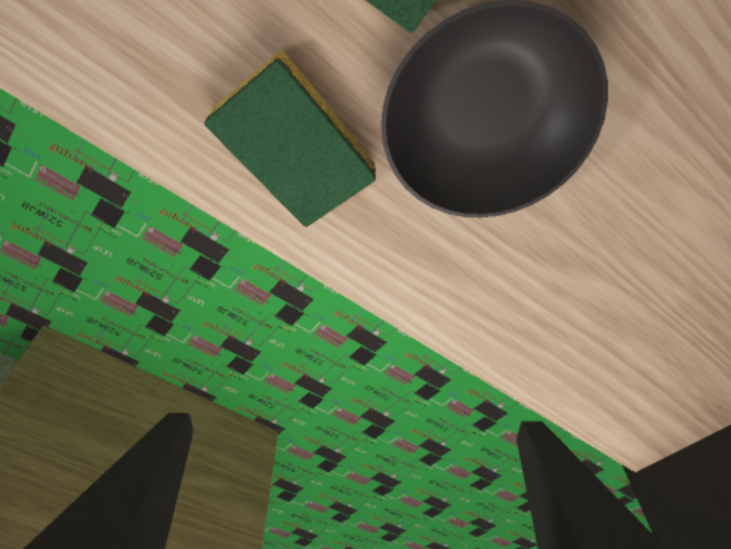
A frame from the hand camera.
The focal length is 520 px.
Calculate the distance from pixel (537, 360) to the bowl @ (494, 108). Reply in plain English. About 259mm, straight-line.
Of pixel (403, 378) and the sponge @ (292, 141), which has the smaller depth? Reply in plain English. The sponge @ (292, 141), it seems.
Give me the depth of pixel (616, 8). Reply in plain English. Approximately 313mm.
